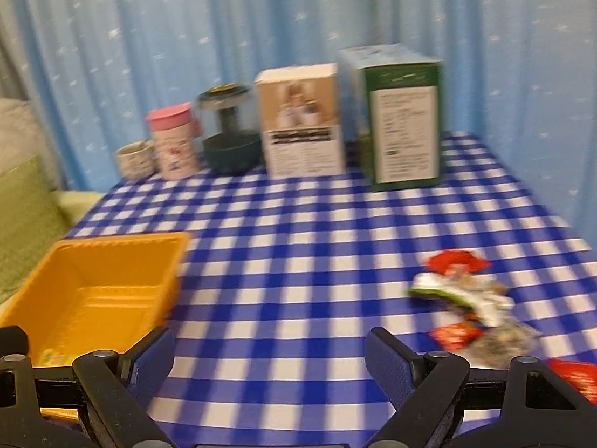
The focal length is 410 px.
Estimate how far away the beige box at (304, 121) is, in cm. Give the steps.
Real span ≈ 13.4 cm
Opposite edges: (261, 125), (339, 118)
Apparent span = √((339 − 261)² + (125 − 118)²) = 78 px
Depth = focal length × real span / apparent span = 410 × 13.4 / 78 = 70.4 cm
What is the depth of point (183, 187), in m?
0.761
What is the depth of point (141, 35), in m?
0.994
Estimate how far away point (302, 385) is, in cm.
35.5
